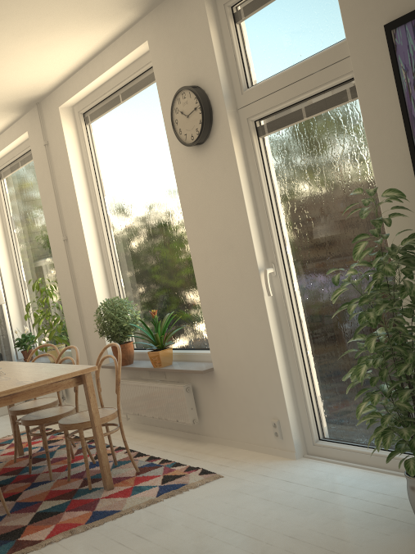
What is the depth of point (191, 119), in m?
4.463
